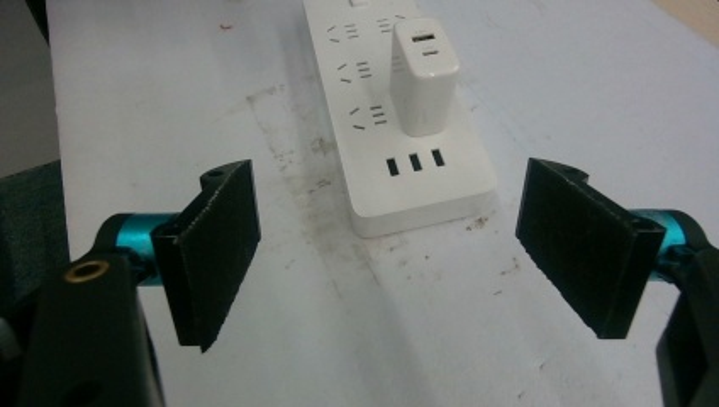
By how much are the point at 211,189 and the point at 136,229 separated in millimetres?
19

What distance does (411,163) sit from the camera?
0.215m

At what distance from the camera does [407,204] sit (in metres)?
0.201

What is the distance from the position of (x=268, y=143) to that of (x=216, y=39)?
12.8 centimetres

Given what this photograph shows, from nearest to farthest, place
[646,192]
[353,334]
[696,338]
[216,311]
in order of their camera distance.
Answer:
[696,338]
[216,311]
[353,334]
[646,192]

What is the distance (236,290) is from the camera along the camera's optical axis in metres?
0.097

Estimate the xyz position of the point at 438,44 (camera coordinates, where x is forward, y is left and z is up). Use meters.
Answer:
(0.192, -0.042, 0.084)

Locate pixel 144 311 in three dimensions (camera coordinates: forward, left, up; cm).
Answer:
(21.0, 12.2, -6.1)

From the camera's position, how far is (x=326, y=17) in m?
0.283

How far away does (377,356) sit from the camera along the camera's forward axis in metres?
0.193

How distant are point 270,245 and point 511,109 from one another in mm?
196

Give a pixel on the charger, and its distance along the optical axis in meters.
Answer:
[424,80], 0.187 meters

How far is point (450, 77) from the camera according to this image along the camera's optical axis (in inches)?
7.37

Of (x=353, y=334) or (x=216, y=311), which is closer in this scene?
(x=216, y=311)

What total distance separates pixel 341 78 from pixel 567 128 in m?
0.163

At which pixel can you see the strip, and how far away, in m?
(399, 128), 0.228 m

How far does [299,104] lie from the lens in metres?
0.279

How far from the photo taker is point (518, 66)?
289 mm

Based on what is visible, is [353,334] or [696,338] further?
[353,334]
